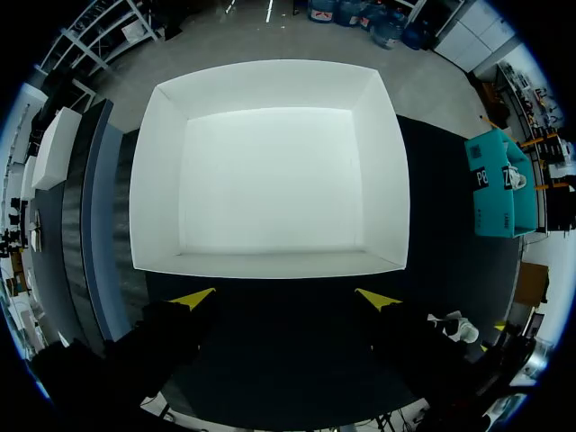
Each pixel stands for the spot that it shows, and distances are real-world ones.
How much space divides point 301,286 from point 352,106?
0.382m

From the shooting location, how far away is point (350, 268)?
230 mm

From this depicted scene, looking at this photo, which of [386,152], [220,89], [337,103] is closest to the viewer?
[386,152]

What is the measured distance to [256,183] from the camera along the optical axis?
0.346m

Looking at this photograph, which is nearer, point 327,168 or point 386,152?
point 386,152

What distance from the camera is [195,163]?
34.4cm

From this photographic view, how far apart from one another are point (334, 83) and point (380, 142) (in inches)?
5.25

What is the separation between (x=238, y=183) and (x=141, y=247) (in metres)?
0.207

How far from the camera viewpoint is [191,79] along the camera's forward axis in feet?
0.727

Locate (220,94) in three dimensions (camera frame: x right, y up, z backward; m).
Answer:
(-0.121, 0.235, -0.281)

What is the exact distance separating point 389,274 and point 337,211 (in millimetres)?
177

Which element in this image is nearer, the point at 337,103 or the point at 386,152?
the point at 386,152

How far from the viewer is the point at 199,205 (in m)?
0.345

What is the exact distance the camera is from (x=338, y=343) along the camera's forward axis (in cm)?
34.7

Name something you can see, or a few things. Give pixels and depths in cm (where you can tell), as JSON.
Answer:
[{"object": "teal shoebox", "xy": [497, 193]}, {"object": "white box", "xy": [271, 175], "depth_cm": 34.6}]

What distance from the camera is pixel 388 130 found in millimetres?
226

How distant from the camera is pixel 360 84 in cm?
25.2

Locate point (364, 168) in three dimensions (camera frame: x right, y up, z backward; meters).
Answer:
(0.148, 0.098, -0.328)
